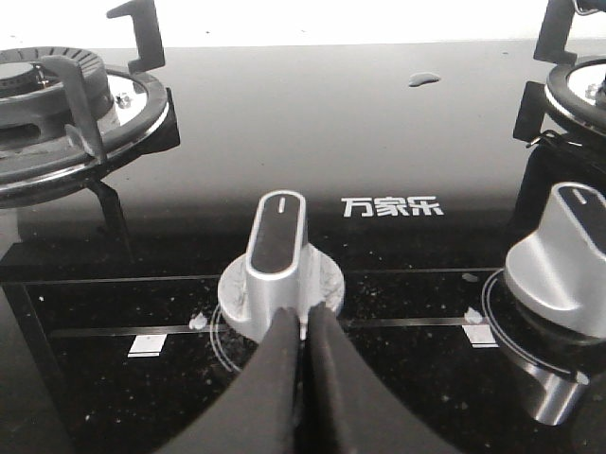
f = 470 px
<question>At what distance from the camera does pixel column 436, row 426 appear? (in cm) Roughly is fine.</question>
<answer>14</answer>
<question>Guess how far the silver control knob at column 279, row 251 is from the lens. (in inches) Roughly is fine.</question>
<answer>5</answer>
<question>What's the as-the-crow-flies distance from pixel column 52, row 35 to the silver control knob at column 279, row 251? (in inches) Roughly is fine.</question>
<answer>21</answer>
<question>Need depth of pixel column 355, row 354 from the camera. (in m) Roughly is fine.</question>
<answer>0.08</answer>
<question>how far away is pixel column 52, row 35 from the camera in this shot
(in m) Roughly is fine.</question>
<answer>0.53</answer>
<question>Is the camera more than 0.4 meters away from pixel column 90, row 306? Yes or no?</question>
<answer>no</answer>
